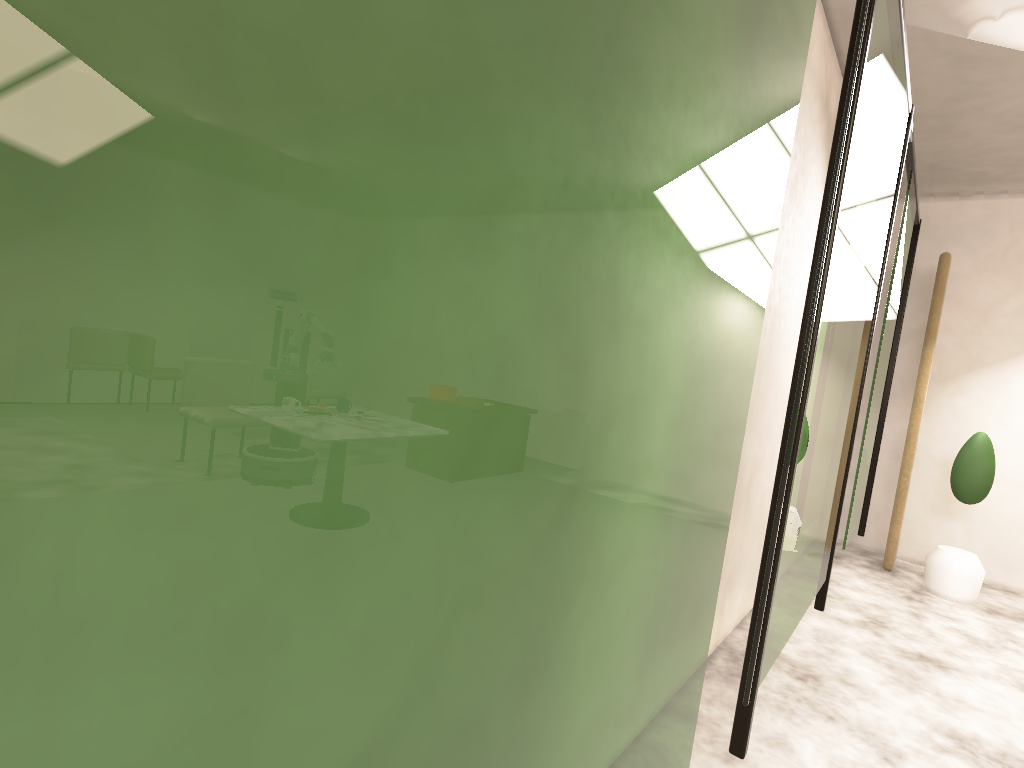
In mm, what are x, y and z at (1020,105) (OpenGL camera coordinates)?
(2985, 1635, -3314)

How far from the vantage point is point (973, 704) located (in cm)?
270.2

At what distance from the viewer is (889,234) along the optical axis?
2926 millimetres

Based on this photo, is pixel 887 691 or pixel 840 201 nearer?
pixel 840 201

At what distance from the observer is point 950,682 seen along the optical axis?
9.472 ft

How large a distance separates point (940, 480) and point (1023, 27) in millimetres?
3568

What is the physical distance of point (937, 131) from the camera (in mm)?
3765

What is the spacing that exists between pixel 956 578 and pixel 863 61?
13.240ft

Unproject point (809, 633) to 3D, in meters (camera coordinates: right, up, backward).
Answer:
(1.705, -1.430, -3.235)

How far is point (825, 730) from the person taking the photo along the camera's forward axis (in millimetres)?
2330

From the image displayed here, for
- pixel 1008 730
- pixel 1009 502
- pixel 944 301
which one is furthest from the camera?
pixel 944 301

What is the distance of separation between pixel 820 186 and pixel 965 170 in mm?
2063

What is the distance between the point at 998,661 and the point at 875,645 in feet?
2.348

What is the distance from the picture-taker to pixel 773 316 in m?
2.830

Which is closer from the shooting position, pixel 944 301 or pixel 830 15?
pixel 830 15

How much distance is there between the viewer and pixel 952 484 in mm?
4203

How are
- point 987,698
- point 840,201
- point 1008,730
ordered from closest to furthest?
point 840,201, point 1008,730, point 987,698

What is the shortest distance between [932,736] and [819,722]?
19.31 inches

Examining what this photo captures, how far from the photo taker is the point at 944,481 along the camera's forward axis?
4832 mm

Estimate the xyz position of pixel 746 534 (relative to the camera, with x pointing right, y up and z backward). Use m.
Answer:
(1.275, -0.818, -3.068)

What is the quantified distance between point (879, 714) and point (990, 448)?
260.6cm

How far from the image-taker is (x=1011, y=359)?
459.9 centimetres
